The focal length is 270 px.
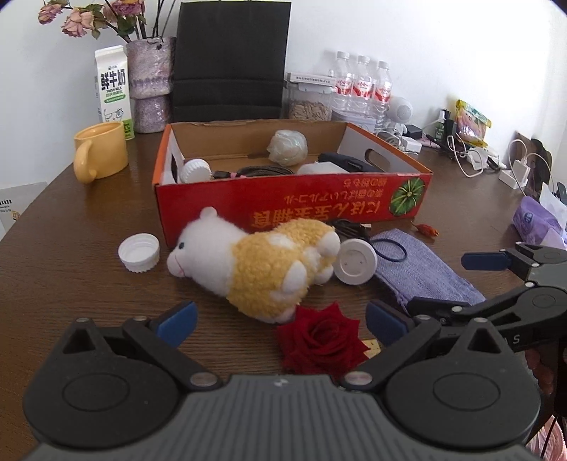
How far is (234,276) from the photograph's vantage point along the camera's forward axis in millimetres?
168

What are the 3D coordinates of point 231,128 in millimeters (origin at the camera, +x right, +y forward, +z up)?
(-83, 402, 176)

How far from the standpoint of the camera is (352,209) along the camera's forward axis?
28.7cm

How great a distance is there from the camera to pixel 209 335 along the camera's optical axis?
0.180 meters

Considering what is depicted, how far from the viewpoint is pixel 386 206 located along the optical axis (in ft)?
1.002

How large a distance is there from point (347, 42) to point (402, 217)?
556mm

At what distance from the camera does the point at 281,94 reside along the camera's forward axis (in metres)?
0.542

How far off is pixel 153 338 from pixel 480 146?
109.6 centimetres

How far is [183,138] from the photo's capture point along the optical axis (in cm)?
38.5

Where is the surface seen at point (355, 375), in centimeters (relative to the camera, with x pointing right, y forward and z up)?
(1.9, 6.1, -3.6)

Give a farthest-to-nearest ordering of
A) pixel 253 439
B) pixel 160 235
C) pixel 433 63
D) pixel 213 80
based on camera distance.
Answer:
1. pixel 433 63
2. pixel 213 80
3. pixel 160 235
4. pixel 253 439

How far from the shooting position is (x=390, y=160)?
37.2cm

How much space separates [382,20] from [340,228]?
27.21 inches

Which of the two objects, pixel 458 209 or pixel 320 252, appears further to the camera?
pixel 458 209

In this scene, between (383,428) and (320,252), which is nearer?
(383,428)

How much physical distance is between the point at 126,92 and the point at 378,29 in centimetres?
67.6

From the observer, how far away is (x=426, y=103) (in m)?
0.690

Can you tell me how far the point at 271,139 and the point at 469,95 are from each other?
0.815 meters

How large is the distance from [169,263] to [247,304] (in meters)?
0.077

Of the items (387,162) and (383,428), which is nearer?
(383,428)

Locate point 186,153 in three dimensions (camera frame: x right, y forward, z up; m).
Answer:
(-0.158, 0.402, 0.137)

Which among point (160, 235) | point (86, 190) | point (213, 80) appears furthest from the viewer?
point (213, 80)

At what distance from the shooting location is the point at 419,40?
0.556 m
